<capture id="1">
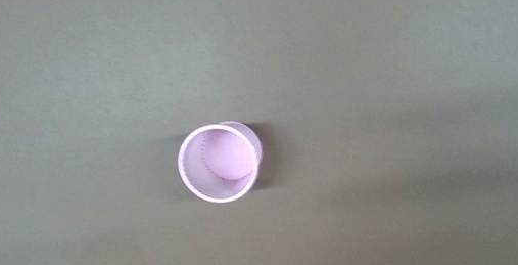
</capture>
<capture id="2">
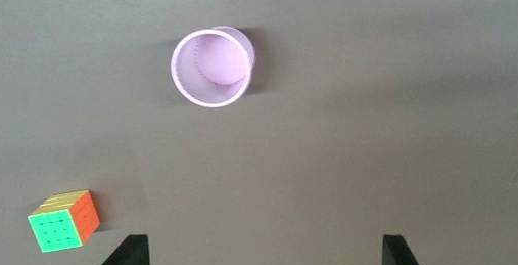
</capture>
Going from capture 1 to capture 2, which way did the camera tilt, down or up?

down

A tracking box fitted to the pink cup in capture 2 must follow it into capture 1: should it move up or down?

down

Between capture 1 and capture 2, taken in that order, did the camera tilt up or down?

down

